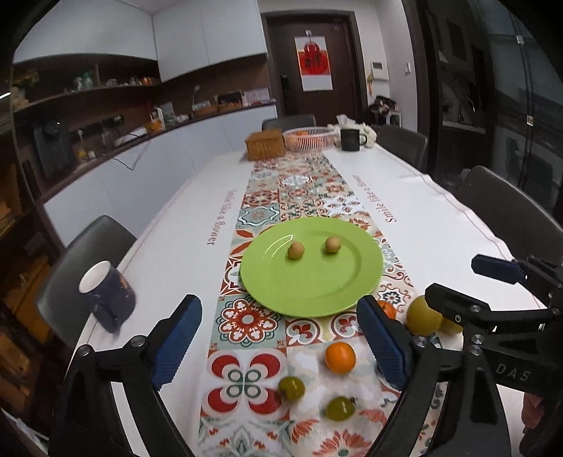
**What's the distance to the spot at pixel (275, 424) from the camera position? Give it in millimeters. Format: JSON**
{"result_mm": 159}

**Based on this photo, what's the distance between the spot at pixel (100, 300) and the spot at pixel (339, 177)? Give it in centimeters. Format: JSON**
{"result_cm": 65.9}

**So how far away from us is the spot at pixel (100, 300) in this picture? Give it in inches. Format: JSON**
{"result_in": 9.6}

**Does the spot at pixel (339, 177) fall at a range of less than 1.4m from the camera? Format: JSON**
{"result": true}

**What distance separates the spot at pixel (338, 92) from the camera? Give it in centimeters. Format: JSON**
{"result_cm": 194.6}

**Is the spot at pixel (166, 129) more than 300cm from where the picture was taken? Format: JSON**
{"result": false}

